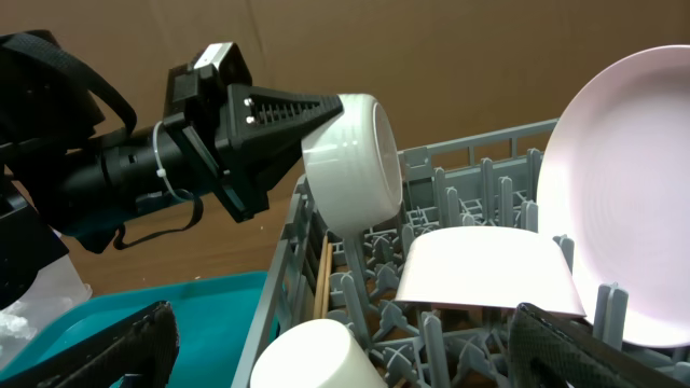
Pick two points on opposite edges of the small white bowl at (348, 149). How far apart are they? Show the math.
Actual span ≈ 8.0 cm
Opposite edges: (338, 115), (370, 226)
Apparent span = √((370 − 338)² + (226 − 115)²) = 116 px
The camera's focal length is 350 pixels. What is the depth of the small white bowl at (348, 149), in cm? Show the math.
Distance from the camera = focal length × actual span ÷ apparent span = 350 × 8.0 ÷ 116 = 24.1 cm
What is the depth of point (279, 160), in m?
0.232
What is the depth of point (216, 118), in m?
0.223
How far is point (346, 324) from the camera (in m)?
0.317
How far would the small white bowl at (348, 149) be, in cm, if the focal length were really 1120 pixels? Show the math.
Distance from the camera = focal length × actual span ÷ apparent span = 1120 × 8.0 ÷ 116 = 77.2 cm
